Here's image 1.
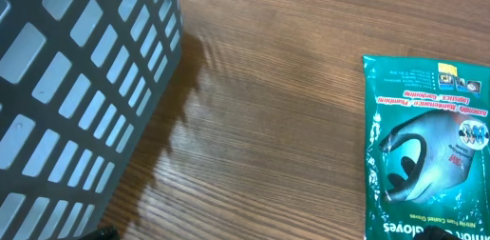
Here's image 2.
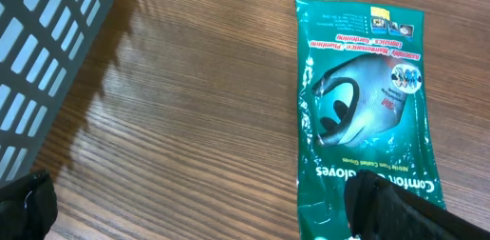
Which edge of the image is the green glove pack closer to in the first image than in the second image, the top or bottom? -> bottom
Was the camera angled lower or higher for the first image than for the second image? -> higher
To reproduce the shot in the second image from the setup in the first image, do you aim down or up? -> down
